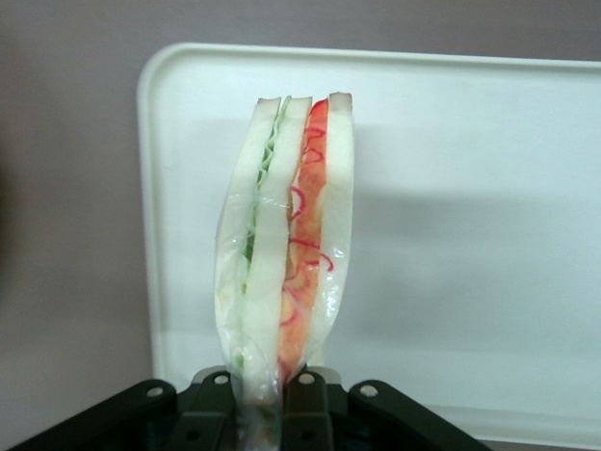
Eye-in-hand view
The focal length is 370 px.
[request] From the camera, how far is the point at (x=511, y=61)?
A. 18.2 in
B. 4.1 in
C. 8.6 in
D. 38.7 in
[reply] C.
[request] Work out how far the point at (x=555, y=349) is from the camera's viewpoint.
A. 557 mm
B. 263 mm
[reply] B.
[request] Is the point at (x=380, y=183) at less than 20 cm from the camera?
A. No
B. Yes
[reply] A.
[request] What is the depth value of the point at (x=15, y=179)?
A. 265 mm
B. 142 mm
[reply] A.
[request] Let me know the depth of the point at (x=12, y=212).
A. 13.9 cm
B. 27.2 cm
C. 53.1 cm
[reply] B.
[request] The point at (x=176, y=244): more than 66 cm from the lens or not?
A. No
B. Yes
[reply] A.
